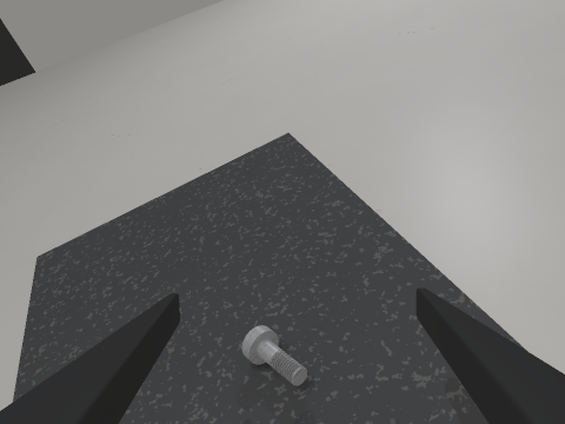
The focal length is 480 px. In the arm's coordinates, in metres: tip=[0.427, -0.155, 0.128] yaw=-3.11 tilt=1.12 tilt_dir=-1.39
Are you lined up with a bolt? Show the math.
Bolt: at (266, 350)
Going straight down, the gripper lands at: (341, 398)
Gap right in the image ~ -0.026 m
Gap up in the image ~ 0.020 m
Image right, in the arm's axes = (cos(yaw), sin(yaw)) = (cos(-3.11), sin(-3.11)) = (-1.000, -0.032)
Image up, in the arm's axes = (-sin(yaw), cos(yaw)) = (0.032, -1.000)
Move = gap right * image right + gap up * image up = -0.026 * (-1.000, -0.032) + 0.020 * (0.032, -1.000) = (0.027, -0.019) m
Goal = tip + move = (0.427, -0.155) + (0.027, -0.019) = (0.454, -0.174) m
Length of the move = sqrt(0.027**2 + (-0.019)**2) = 0.033 m
Lined up (within 0.02 m)? 0.033 >= 0.02, so no
